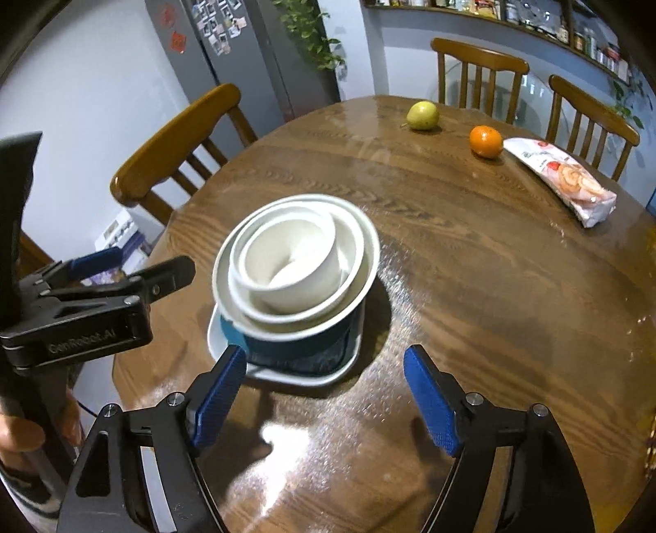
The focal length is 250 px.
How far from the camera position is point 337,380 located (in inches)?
8.21

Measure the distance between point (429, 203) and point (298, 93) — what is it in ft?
3.801

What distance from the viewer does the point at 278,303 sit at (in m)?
0.177

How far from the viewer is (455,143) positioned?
0.356m

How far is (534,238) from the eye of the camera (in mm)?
236

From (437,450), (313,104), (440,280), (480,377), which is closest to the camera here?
(437,450)

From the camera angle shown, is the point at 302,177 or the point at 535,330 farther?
the point at 302,177

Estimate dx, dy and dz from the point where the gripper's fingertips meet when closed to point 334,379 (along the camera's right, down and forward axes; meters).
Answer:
(0.006, 0.043, 0.065)

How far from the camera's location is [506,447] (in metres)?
0.141

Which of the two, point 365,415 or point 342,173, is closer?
point 365,415

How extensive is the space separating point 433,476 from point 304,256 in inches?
8.93

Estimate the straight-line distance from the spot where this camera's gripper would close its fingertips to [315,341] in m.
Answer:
0.081

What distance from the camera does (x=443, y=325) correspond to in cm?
21.4

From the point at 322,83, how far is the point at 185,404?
60.26 inches

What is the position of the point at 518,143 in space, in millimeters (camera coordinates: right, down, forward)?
(356, -255, 313)

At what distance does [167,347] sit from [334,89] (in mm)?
1550

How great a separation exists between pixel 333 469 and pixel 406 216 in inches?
10.99

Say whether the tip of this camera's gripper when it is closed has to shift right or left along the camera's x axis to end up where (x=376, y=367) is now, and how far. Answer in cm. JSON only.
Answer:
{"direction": "right", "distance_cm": 4.3}

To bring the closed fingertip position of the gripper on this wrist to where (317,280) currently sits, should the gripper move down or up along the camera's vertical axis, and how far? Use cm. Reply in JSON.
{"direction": "up", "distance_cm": 3.7}

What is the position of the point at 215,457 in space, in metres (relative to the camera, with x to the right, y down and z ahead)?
(-0.106, 0.170, 0.184)

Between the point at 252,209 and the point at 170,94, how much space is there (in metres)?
1.659

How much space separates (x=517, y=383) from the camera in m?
0.168

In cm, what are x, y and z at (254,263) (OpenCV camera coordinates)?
(-6.0, -1.5, 20.9)

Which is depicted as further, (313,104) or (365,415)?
(313,104)

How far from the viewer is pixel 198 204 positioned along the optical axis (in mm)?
398

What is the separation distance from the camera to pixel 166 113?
1164 millimetres

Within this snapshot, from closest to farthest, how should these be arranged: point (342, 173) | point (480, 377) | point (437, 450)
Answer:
point (437, 450) < point (480, 377) < point (342, 173)
